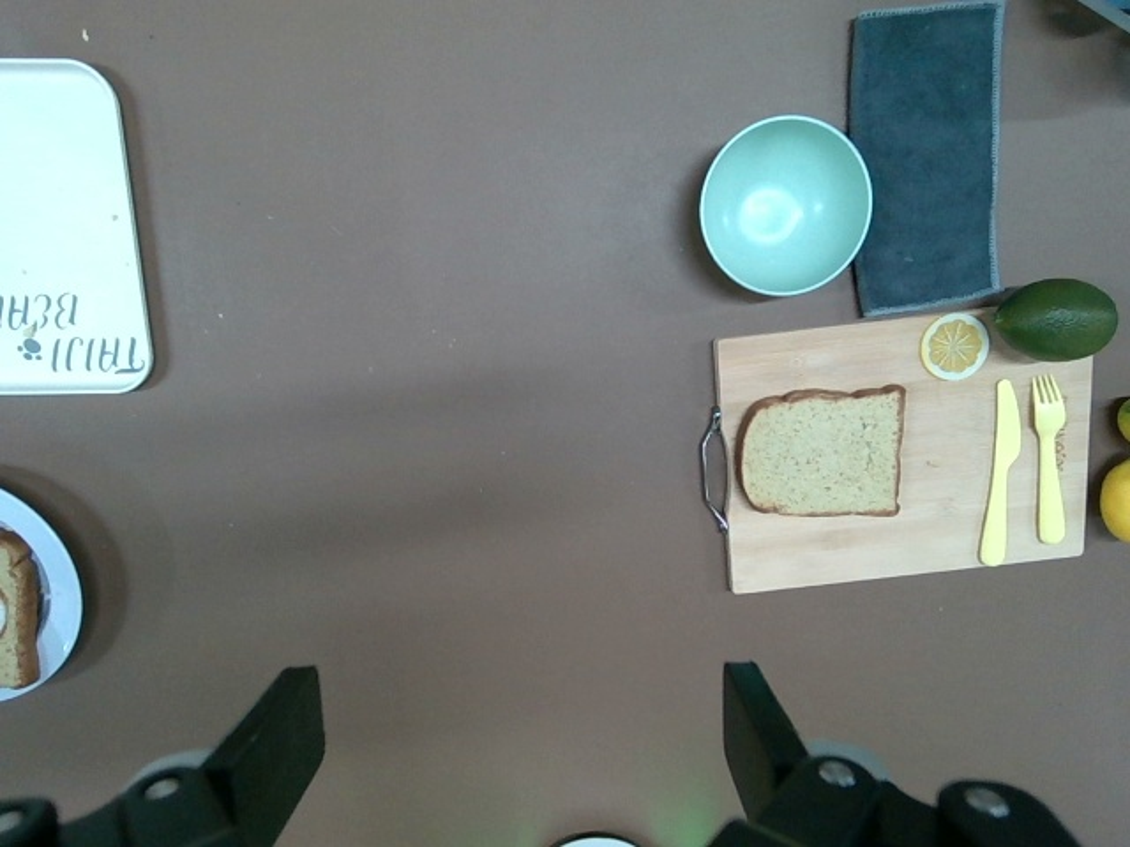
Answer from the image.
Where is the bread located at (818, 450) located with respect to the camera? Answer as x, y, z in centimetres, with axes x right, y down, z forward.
(22.1, 2.2, 60.5)
